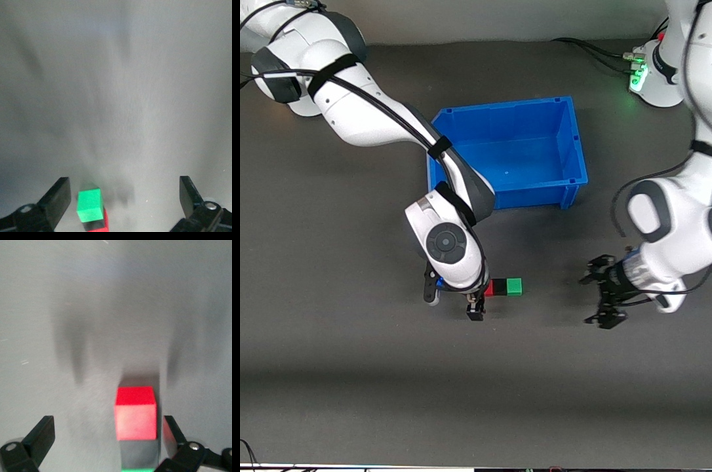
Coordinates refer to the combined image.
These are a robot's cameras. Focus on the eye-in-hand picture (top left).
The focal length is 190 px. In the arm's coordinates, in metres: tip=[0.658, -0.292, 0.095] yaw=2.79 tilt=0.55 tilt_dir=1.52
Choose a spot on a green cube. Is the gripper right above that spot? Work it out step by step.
Green cube: at (88, 203)
Spot straight below the gripper: (115, 125)
Error right in the image: about -0.055 m
Error up in the image: about -0.126 m
Image right, in the arm's axes = (cos(yaw), sin(yaw)) = (cos(2.79), sin(2.79)) = (-0.939, 0.344)
Image up, in the arm's axes = (-sin(yaw), cos(yaw)) = (-0.344, -0.939)
Move = error right * image right + error up * image up = -0.055 * (-0.939, 0.344) + (-0.126) * (-0.344, -0.939) = (0.095, 0.099) m
Goal = tip + move = (0.658, -0.292) + (0.095, 0.099) = (0.753, -0.193) m
Length of the move = sqrt(0.095^2 + 0.099^2) = 0.137 m
Lined up (within 0.02 m)? 0.137 >= 0.02, so no
